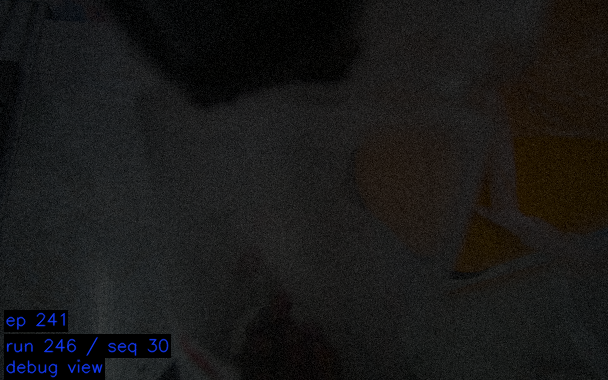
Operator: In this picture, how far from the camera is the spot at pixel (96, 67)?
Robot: 0.354 m
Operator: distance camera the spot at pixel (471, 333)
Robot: 0.243 m
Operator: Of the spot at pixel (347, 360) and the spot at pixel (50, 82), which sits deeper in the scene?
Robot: the spot at pixel (50, 82)
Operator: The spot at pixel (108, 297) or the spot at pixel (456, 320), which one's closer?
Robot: the spot at pixel (108, 297)
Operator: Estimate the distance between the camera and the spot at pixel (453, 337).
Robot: 0.237 m
